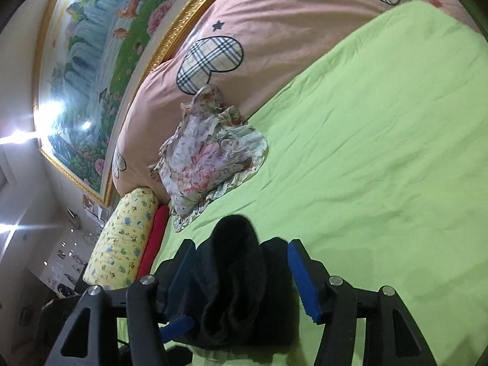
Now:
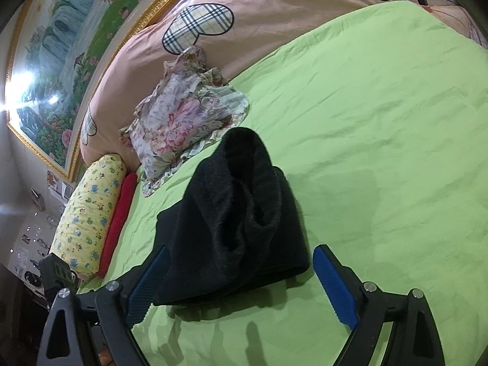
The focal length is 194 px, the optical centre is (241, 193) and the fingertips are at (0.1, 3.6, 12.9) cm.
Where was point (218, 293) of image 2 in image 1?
[220, 346]
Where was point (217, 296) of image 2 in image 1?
[222, 347]
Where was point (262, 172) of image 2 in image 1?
[252, 261]
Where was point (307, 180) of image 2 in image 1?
[311, 251]
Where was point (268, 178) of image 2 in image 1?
[256, 268]
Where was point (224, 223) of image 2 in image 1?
[209, 313]
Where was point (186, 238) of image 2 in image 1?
[190, 305]
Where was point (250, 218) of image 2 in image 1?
[230, 312]
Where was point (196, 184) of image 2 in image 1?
[195, 268]
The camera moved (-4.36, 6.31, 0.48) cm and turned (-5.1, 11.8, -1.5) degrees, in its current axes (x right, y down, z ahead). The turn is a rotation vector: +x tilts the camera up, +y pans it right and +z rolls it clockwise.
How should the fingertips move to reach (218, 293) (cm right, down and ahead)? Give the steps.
In image 1: (220, 346)
Lens distortion: too large to triangulate
Depth by eye ≈ 17.1 cm
Right of the camera ≈ -2.2 cm
Down from the camera ≈ 9.8 cm
From the fingertips = (right, down, depth) - fingertips = (-2.2, 9.8, 17.1) - (0.1, 3.6, 12.9) = (-2.3, 6.2, 4.2) cm
If I closed now, would that point be between the fingertips? no
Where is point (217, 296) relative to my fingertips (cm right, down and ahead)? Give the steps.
In image 1: (222, 347)
Lens distortion: too large to triangulate
Depth by eye ≈ 17.6 cm
Right of the camera ≈ -2.4 cm
Down from the camera ≈ 10.5 cm
From the fingertips = (right, down, depth) - fingertips = (-2.4, 10.5, 17.6) - (0.1, 3.6, 12.9) = (-2.5, 6.9, 4.7) cm
If I closed now, would that point be between the fingertips? no
